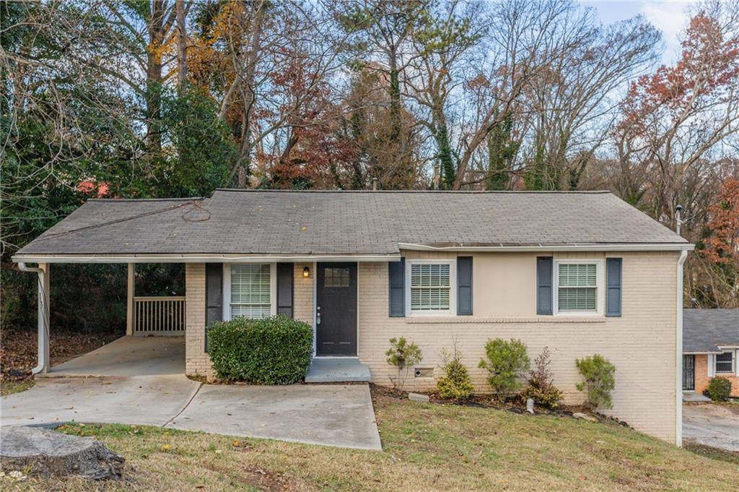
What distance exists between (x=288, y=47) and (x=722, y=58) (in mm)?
20929

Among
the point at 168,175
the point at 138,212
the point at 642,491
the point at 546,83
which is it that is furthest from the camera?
the point at 546,83

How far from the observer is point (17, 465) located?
4.17 m

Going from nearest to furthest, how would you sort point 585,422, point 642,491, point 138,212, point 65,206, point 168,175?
1. point 642,491
2. point 585,422
3. point 138,212
4. point 65,206
5. point 168,175

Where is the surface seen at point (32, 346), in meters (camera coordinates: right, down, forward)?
(-8.59, 2.55, 13.50)

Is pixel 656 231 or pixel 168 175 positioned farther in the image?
pixel 168 175

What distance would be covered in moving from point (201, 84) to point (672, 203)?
2400 cm

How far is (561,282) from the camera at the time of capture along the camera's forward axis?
1109 centimetres

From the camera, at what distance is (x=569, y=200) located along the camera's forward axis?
13.8 metres

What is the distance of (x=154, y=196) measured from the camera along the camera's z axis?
57.6 feet

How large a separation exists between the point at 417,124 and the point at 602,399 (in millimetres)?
17509

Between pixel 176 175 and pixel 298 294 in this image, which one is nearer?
pixel 298 294

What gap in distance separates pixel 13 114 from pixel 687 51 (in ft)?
96.8

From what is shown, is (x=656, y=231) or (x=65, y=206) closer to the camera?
(x=656, y=231)

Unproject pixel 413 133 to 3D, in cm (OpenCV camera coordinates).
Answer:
(217, -560, 2639)

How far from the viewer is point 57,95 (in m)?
7.81

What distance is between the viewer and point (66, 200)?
50.1ft

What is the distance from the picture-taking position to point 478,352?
35.7 feet

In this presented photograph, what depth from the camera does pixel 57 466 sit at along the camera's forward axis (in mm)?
4246

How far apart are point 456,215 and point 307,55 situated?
13.4 m

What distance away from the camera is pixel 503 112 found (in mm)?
26203

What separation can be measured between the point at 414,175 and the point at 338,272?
1578 centimetres

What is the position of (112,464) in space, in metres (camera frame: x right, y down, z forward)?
(-2.21, 1.88, 4.55)
